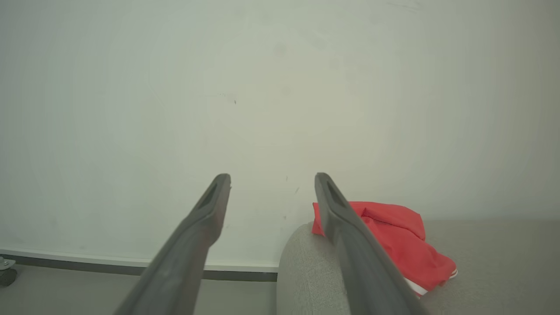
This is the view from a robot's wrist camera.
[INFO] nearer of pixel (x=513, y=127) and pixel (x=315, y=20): pixel (x=315, y=20)
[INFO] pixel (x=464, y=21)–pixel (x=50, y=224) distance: 1.309 metres
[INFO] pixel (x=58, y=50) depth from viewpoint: 0.500 metres
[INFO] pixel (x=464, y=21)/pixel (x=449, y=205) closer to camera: pixel (x=464, y=21)
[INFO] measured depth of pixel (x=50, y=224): 0.645 metres
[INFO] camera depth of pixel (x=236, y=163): 0.593 metres
